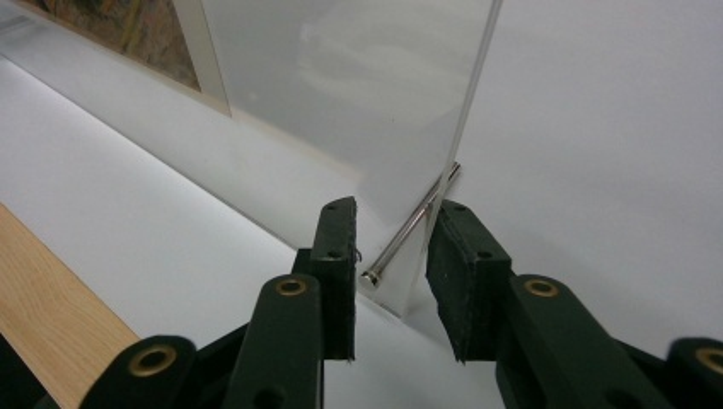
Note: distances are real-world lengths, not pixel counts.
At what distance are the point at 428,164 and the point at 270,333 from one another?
0.123 meters

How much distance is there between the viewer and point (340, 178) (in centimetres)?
17.0

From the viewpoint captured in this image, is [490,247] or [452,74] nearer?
[490,247]

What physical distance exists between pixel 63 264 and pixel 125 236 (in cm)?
3.0

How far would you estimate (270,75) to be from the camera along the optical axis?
0.670 feet

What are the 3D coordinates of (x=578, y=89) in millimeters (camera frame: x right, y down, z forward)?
(108, -57, 183)

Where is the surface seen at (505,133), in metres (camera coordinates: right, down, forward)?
(0.068, -0.033, 0.173)

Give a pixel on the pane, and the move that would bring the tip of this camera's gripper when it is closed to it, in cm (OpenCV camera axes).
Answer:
(341,87), offset (-1.9, -6.7, 8.1)

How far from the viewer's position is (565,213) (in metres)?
0.150

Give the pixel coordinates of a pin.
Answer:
(410, 227)

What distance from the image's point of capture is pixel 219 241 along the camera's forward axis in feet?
0.523

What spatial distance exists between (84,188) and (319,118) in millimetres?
122

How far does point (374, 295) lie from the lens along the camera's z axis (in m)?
0.132

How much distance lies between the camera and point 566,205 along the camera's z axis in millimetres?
152

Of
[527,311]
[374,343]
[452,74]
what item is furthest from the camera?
[452,74]

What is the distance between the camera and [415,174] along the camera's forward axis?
166 millimetres

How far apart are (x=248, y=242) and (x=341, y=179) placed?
0.162 ft

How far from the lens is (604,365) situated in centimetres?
5.3

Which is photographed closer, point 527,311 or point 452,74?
point 527,311
